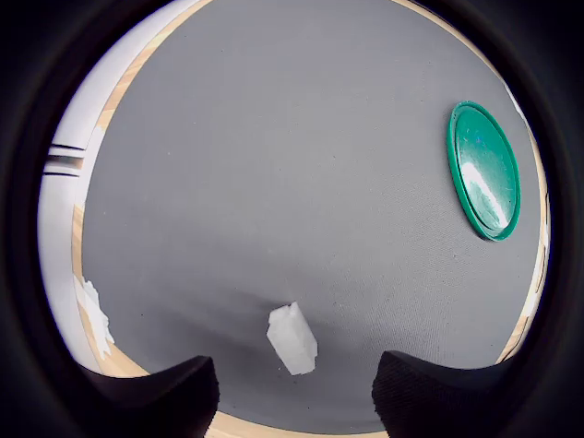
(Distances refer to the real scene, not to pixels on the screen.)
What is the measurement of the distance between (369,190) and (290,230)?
0.037 metres

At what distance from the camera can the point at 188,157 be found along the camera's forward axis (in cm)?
11.1

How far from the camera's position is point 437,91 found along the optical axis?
0.101 m

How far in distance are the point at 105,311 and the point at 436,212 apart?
0.214 m

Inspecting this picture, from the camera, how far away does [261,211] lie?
10.8 cm

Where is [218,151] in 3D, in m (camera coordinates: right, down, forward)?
(-0.033, -0.030, 0.110)

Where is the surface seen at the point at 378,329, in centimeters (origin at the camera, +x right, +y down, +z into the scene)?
(4.0, 5.1, 10.4)

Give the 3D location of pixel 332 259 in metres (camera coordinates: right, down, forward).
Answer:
(0.017, 0.017, 0.106)

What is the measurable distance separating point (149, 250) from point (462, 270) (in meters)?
0.161

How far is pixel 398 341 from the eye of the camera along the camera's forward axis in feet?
0.339

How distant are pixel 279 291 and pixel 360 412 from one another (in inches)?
3.97

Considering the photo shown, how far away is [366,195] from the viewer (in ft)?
0.345

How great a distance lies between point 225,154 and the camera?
0.109m

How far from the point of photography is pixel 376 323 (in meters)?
0.104

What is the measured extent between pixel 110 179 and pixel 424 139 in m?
0.178

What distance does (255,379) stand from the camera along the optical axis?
10.9cm

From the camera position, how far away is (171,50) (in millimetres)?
114

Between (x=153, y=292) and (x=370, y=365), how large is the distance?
118 mm
